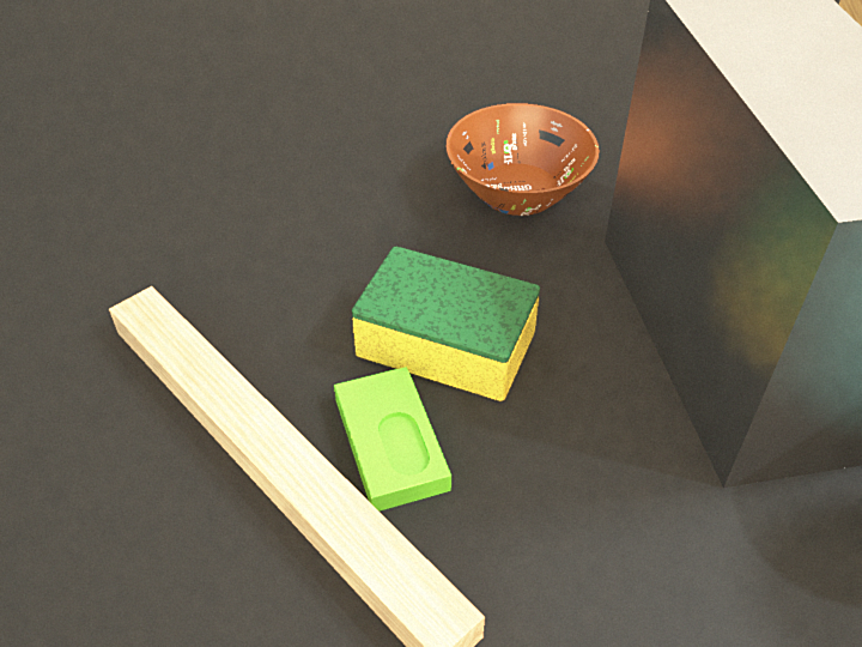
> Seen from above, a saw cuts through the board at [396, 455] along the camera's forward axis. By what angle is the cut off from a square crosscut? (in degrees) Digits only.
72
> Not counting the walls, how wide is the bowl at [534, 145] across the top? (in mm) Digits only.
91
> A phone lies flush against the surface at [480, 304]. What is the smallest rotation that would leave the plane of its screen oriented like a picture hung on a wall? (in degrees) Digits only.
90
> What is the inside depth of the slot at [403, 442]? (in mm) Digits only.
3
